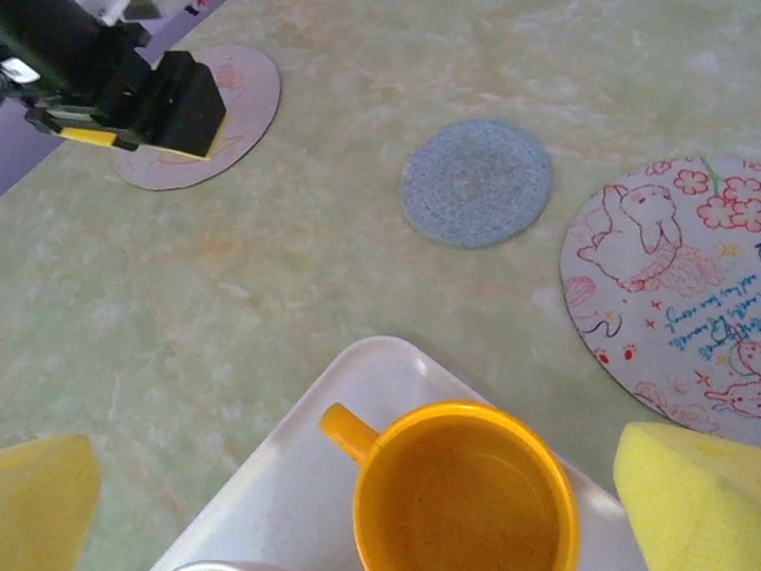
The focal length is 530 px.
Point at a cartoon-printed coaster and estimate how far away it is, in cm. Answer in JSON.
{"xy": [680, 302], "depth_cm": 29.7}
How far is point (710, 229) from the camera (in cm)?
31.3
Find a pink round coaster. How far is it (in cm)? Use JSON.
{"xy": [235, 86], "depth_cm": 50.4}
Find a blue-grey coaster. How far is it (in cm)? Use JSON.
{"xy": [477, 181], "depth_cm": 37.3}
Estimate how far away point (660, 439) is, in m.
0.08
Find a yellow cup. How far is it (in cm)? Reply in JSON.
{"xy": [465, 505], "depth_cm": 27.0}
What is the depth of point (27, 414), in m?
0.39
